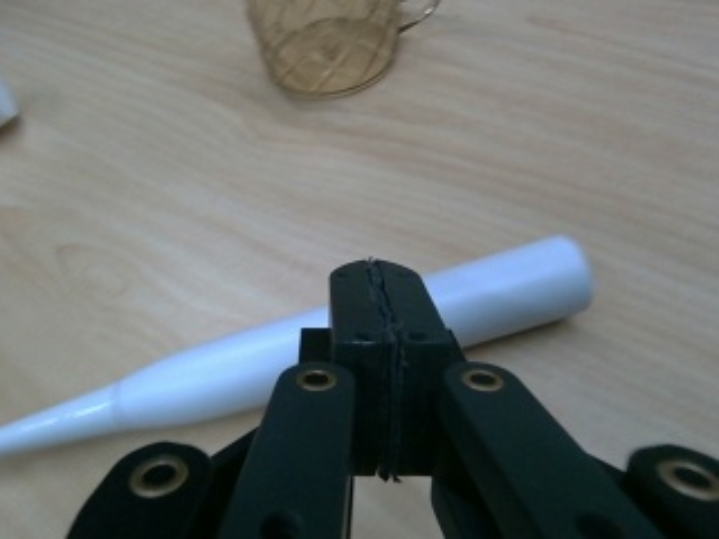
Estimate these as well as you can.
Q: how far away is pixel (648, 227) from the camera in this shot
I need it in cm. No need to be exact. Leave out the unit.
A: 18
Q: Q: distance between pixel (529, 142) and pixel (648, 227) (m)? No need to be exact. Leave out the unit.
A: 0.06
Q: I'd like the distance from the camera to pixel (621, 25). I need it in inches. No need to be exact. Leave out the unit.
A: 10
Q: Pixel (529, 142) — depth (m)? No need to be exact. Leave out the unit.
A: 0.21
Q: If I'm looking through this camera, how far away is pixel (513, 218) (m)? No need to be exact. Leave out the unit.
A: 0.19
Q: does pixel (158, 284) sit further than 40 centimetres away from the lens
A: no
